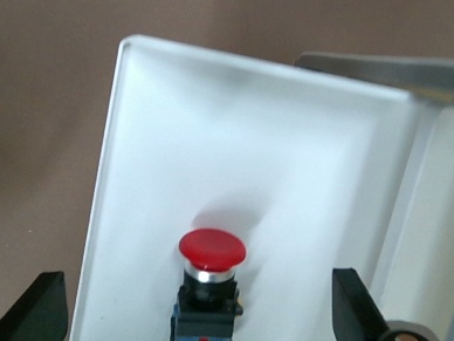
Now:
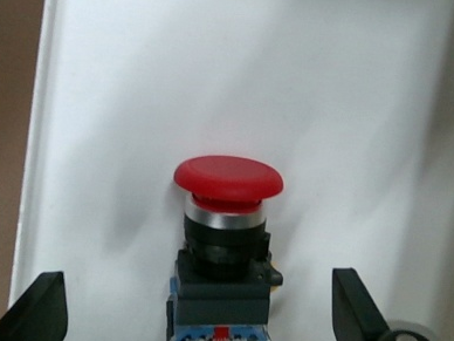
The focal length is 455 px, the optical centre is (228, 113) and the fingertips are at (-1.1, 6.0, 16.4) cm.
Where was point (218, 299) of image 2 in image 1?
[202, 322]
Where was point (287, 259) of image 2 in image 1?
[247, 298]
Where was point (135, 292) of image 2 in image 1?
[151, 311]
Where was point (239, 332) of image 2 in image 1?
out of view
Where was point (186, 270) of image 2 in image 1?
[184, 302]
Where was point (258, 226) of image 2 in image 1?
[229, 279]
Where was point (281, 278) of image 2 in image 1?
[242, 310]
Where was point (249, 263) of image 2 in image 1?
[223, 300]
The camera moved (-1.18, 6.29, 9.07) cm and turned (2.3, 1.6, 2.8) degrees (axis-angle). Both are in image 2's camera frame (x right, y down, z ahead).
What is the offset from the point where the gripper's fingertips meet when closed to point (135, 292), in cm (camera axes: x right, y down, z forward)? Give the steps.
Match in image 1: (151, 311)
Lens distortion: small
With the camera's turn undone = (151, 311) rotated by (-2.3, -1.6, -2.8) degrees = (147, 338)
Shift in y = 338 - 292 = 46 px
Pixels from centre = 338 - 113 = 225 px
Depth = (focal length * move down - pixels from centre * move ahead) / shift = (455 * 6.29 - 225 * 9.07) / 46 = (2861.95 - 2040.75) / 46 = 821.2 / 46 = 17.9 cm
Right of the camera = (x - centre x) * depth / focal length = (135 - 228) * 17.9 / 455 = -3.7 cm
Down from the camera = (y - centre y) * depth / focal length = (292 - 113) * 17.9 / 455 = 7.0 cm
Offset = (right, down, depth) - fingertips = (-3.7, 7.0, 17.9) - (-1.1, 6.0, 16.4) = (-2.6, 1.0, 1.5) cm
Between the fingers? maybe
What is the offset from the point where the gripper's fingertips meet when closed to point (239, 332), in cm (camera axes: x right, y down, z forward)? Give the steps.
Match in image 1: out of view, so can't triangulate
Depth ≈ 15.2 cm
Right of the camera = (x - centre x) * depth / focal length = (239 - 228) * 15.2 / 455 = 0.4 cm
Down from the camera = (y - centre y) * depth / focal length = (332 - 113) * 15.2 / 455 = 7.3 cm
Offset = (right, down, depth) - fingertips = (0.4, 7.3, 15.2) - (-1.1, 6.0, 16.4) = (1.5, 1.3, -1.2) cm
Between the fingers? maybe
